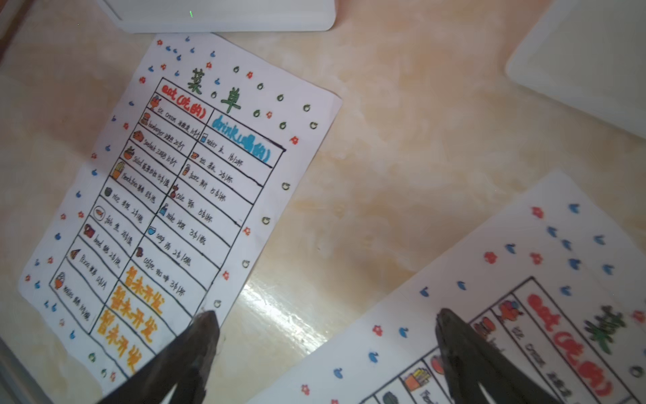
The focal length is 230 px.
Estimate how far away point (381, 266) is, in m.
0.160
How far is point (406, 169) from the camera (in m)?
0.165
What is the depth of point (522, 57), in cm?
14.4
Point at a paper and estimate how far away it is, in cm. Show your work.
Location: (146, 253)
Edge pixels: (84, 364), (256, 57)
Apparent span = √((256 − 84)² + (364 − 57)²) = 352 px
True span ≈ 29.5 cm
Distance from the camera = focal length × true span ÷ apparent span = 230 × 29.5 ÷ 352 = 19.3 cm
